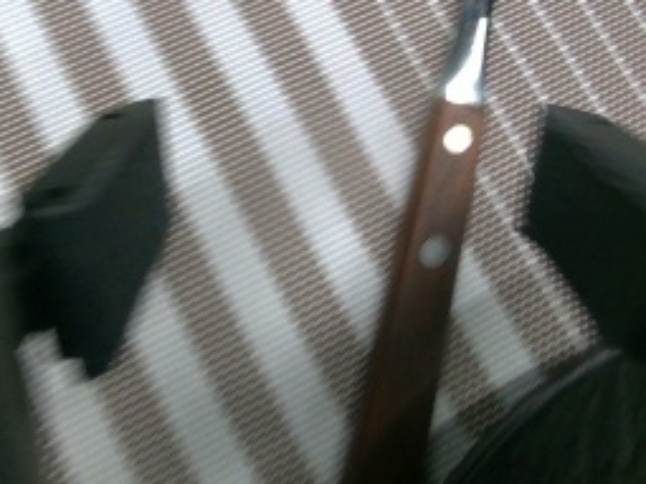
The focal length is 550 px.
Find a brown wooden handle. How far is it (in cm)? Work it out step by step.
Location: (383, 462)
Endpoints: (387, 295), (449, 308)
Size in the image = √((449 − 387)² + (308 − 295)²) = 63 px
Physical size ≈ 1.4 cm
Depth = focal length × physical size ÷ size in the image = 550 × 1.4 ÷ 63 = 12.2 cm
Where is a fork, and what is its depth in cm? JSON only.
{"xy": [411, 381], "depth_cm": 11.6}
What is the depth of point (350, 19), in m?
0.139
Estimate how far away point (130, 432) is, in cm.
11.3
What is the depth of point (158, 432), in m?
0.114
